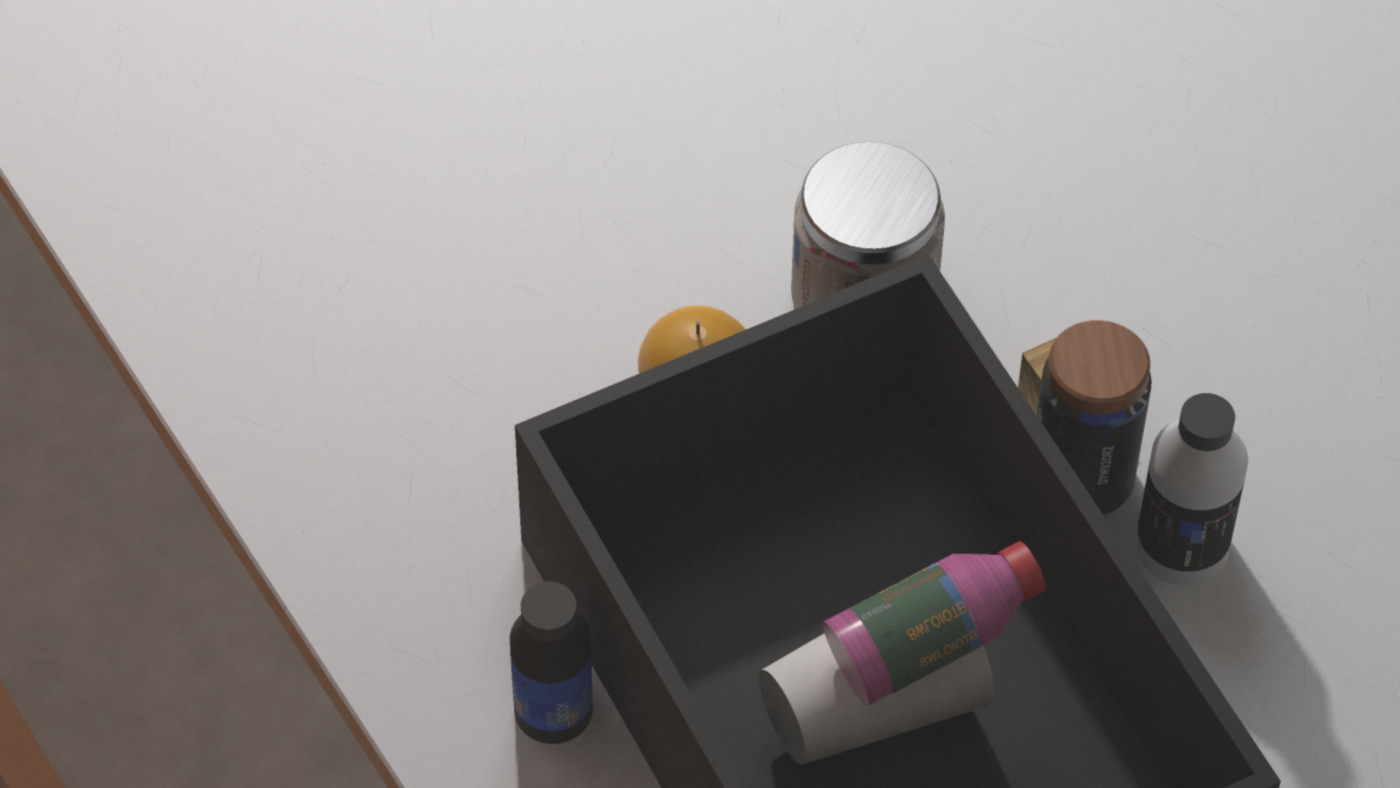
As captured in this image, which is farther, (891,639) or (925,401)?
(925,401)

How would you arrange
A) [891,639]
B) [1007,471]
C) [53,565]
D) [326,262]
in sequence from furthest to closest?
[53,565] > [326,262] > [1007,471] > [891,639]

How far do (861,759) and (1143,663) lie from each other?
168 mm

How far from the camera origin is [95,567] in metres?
3.029

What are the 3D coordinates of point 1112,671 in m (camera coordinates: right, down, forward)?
(0.229, 0.154, 2.211)

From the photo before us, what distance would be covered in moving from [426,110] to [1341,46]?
0.575 m

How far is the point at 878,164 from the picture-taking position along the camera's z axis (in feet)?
7.605

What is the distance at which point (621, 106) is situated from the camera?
246.8cm

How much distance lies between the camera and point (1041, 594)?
7.435 feet

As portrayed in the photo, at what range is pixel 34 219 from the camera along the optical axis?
241.6 centimetres

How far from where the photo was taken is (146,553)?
9.962 feet

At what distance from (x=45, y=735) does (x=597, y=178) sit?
766 mm

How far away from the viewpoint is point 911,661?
2.112 meters

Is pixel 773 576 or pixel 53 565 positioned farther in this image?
pixel 53 565

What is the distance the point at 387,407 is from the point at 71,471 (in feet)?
2.624

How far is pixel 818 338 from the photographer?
2.251 metres

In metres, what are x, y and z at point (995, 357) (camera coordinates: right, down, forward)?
(0.165, -0.020, 2.216)

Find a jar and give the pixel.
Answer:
[1098,406]
